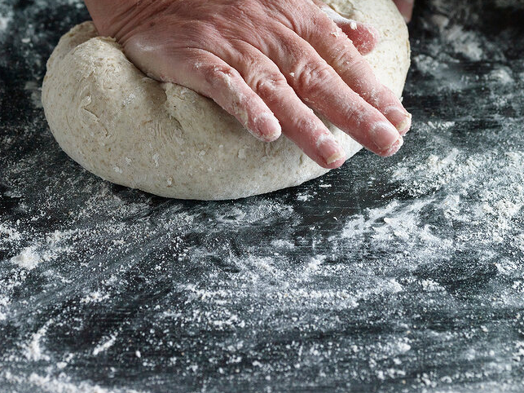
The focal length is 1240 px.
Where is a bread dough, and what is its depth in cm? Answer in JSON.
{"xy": [187, 118], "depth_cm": 79.0}
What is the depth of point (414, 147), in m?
0.845
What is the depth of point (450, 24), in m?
0.964
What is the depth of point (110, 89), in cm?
80.8
